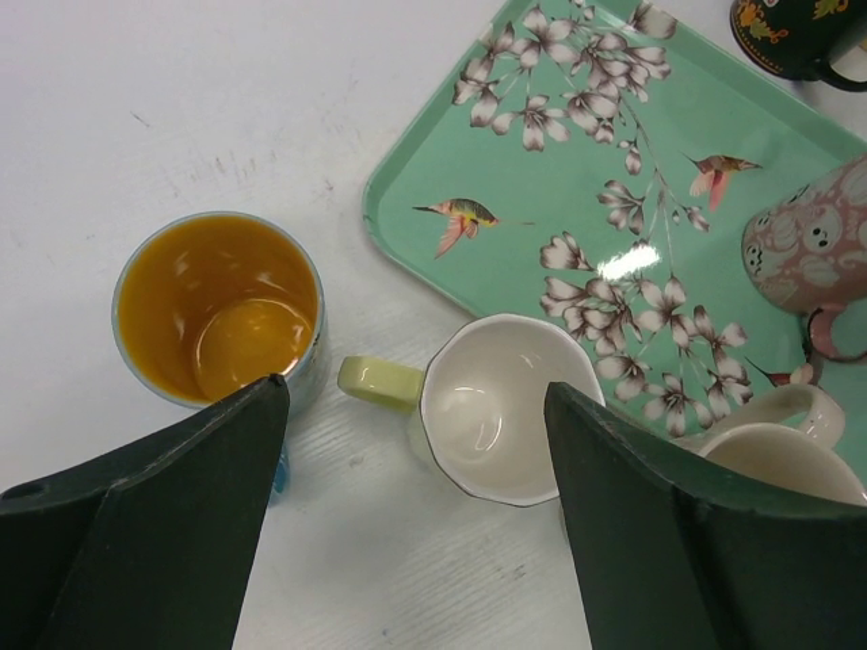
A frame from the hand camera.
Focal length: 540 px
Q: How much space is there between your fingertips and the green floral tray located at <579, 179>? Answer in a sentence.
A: The distance separating the green floral tray located at <579, 179> from the fingertips is 29.4 centimeters.
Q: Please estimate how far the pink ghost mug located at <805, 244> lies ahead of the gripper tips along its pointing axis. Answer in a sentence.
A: The forward distance from the fingertips along the gripper's pointing direction to the pink ghost mug located at <805, 244> is 18.5 centimeters.
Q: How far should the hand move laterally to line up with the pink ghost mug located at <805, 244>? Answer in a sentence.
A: For the fingers to line up with the pink ghost mug located at <805, 244>, the hand should shift 24.8 centimeters right.
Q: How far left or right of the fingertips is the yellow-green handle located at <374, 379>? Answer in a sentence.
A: I need to move sideways to line up with the yellow-green handle located at <374, 379>, and the move is 2.1 centimeters left.
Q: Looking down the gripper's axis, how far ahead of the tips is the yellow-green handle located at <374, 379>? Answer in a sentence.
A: To be level with the yellow-green handle located at <374, 379>, the gripper must still advance 5.1 centimeters.
